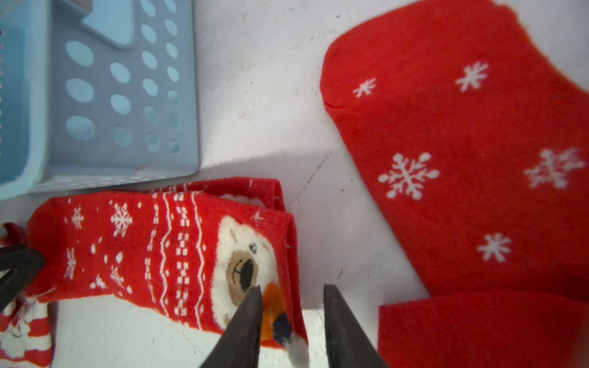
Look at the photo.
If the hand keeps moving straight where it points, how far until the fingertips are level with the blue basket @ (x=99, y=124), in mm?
About 27 millimeters
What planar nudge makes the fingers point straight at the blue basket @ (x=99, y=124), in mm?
Left by 85 millimeters and up by 68 millimeters
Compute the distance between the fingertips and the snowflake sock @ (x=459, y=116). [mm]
About 108 millimeters
